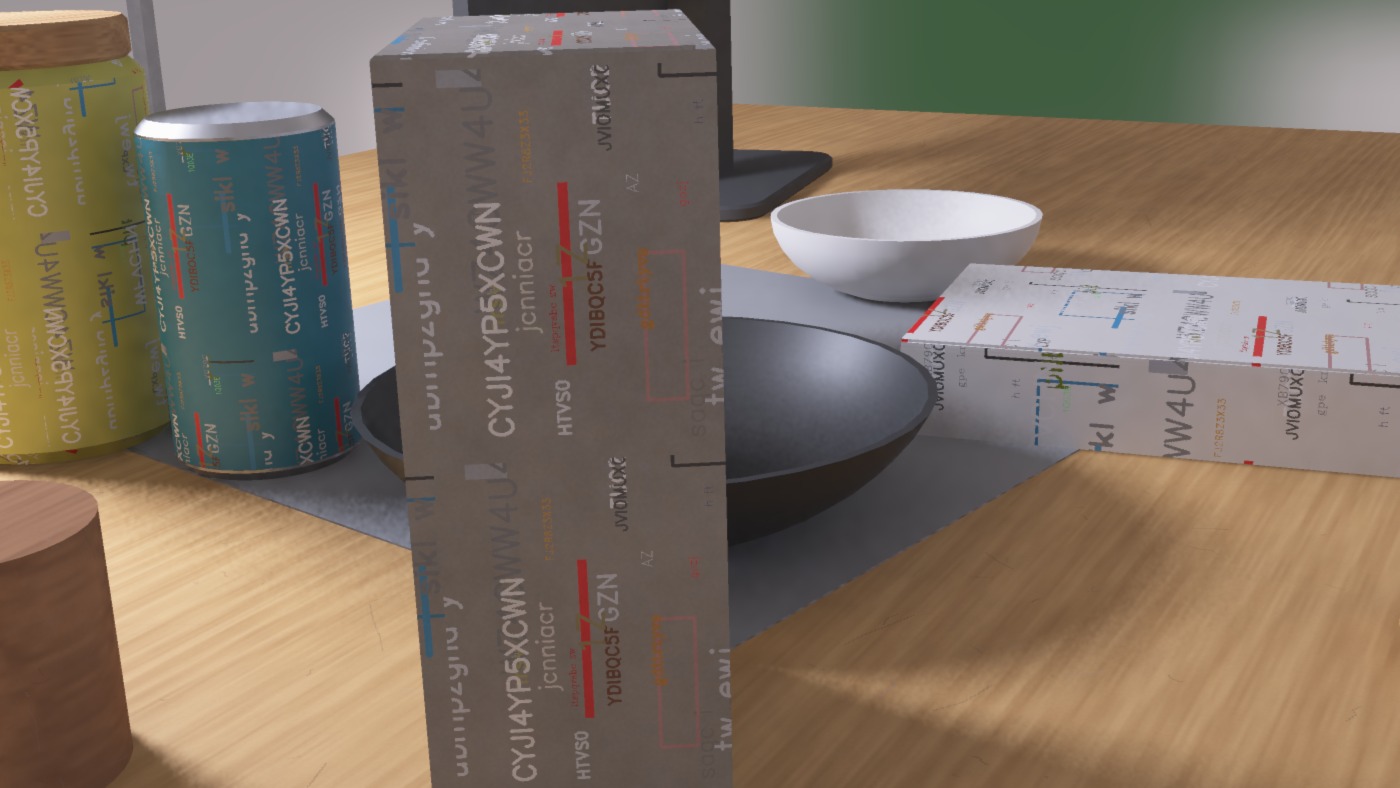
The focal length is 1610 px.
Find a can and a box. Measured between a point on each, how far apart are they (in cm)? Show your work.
Can: pixel (251, 286), depth ≈ 53.1 cm
Box: pixel (561, 393), depth ≈ 29.8 cm
Gap in the image plane ≈ 12.7 cm
Depth gap = 53.1 − 29.8 = 23.3 cm
Distance = √(gap in the image plane² + depth gap²) = √(12.7² + 23.3²) = 26.5 cm
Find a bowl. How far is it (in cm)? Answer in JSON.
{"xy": [902, 220], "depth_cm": 84.3}
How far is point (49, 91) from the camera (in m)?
0.540
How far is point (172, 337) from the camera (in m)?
0.544
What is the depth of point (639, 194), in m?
0.288
